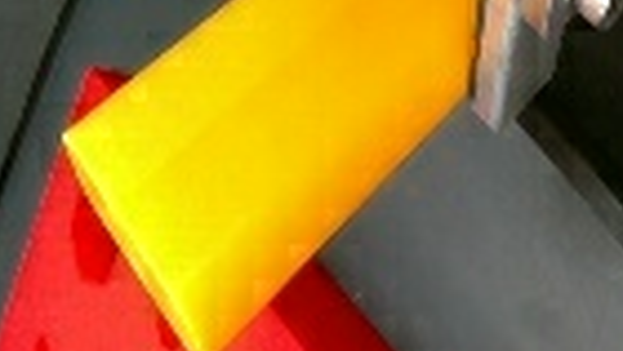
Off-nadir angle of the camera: 37°
